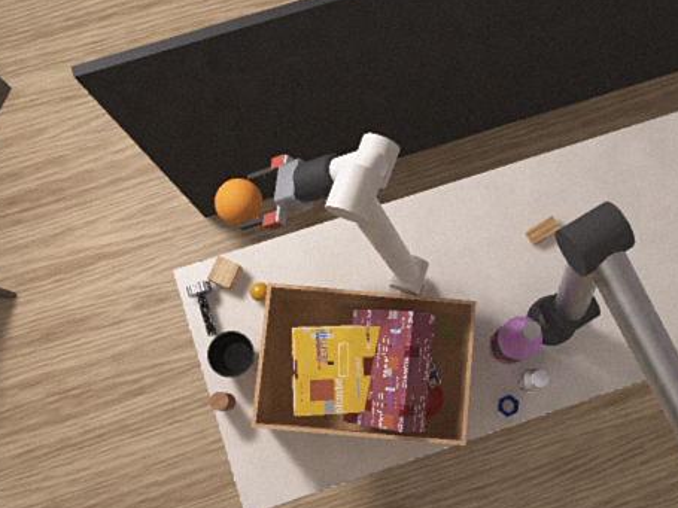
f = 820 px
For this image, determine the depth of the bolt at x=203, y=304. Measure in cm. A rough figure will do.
164

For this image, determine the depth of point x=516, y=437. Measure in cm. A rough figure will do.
226

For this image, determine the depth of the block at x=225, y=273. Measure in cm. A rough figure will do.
165

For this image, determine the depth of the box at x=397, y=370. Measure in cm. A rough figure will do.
142

